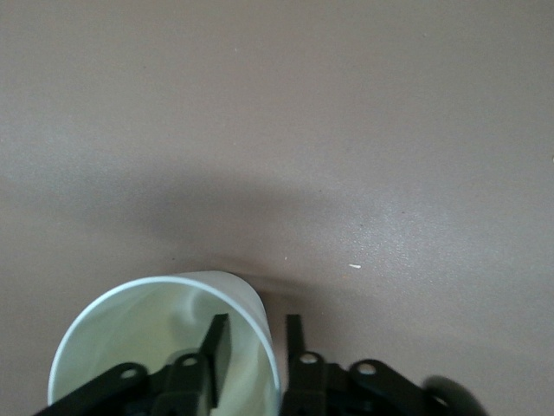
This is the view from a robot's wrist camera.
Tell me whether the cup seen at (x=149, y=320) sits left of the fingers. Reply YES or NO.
YES

